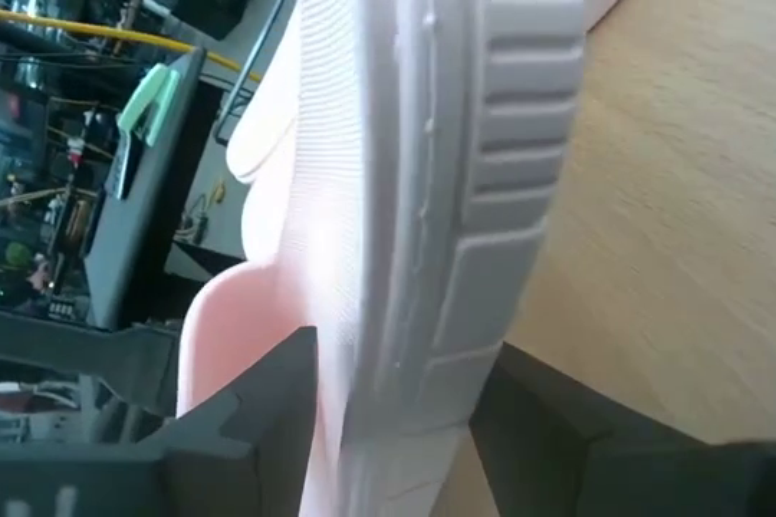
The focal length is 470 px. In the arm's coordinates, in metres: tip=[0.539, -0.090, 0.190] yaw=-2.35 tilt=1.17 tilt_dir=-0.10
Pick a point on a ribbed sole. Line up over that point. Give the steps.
Ribbed sole: at (395, 216)
Spot straight below the gripper: (731, 407)
Error right in the picture ≈ 0.037 m, ignoring height (the point only appears left of the landing spot because of the viewpoint)
Error up in the picture ≈ 0.005 m
Picture right, in the arm's axes = (cos(yaw), sin(yaw)) = (cos(-2.35), sin(-2.35)) = (-0.703, -0.711)
Picture up, in the arm's axes = (-sin(yaw), cos(yaw)) = (0.711, -0.703)
Move = error right × picture right + error up × picture up = 0.037 × (-0.703, -0.711) + 0.005 × (0.711, -0.703) = (-0.022, -0.030) m
Goal = tip + move = (0.539, -0.090) + (-0.022, -0.030) = (0.517, -0.120) m
Length of the move = √((-0.022)² + (-0.030)²) = 0.037 m
Lined up before the move (within 0.02 m)? 0.037 ≥ 0.02, so no
